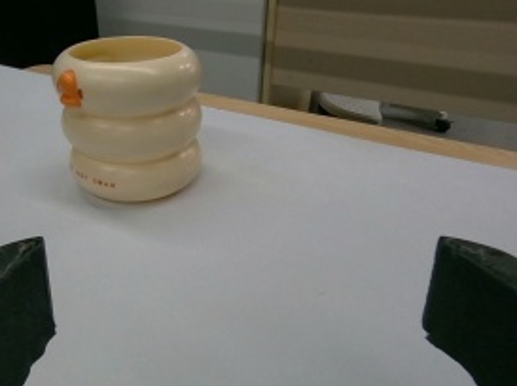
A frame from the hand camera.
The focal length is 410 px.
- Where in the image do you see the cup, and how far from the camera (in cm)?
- column 129, row 118, 26.5 cm
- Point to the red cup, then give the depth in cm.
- Not in frame.
